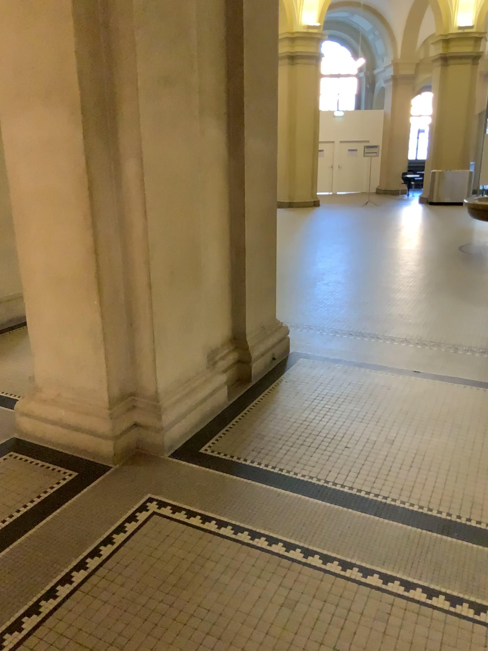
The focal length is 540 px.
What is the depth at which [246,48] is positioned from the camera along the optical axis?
3354 millimetres

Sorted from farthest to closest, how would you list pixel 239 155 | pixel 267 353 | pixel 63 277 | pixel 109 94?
pixel 267 353, pixel 239 155, pixel 63 277, pixel 109 94

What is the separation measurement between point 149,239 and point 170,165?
15.8 inches

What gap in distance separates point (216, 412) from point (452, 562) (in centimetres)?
162

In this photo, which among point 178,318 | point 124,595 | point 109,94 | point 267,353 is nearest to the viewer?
point 124,595

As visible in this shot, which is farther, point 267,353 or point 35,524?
point 267,353

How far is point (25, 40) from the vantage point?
8.01ft

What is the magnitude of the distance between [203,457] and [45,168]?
1.66m

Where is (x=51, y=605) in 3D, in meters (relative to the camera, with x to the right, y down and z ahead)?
(-0.69, 1.02, 1.92)

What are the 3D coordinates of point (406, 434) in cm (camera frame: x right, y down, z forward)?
(93, 66, 304)

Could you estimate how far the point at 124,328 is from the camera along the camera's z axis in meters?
2.84

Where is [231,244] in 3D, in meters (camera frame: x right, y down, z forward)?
(-0.08, -0.51, 3.67)

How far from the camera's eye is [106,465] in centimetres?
279

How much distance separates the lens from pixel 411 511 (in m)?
2.39

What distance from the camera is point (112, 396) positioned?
2.81m

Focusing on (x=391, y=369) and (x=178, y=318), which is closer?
(x=178, y=318)

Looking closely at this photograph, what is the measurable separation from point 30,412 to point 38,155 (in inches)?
55.2

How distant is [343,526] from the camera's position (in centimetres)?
230

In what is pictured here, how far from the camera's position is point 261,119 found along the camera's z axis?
353 centimetres

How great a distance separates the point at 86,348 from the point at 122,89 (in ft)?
4.23

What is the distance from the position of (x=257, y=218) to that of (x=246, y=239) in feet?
0.52

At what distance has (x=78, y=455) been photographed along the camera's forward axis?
288 cm
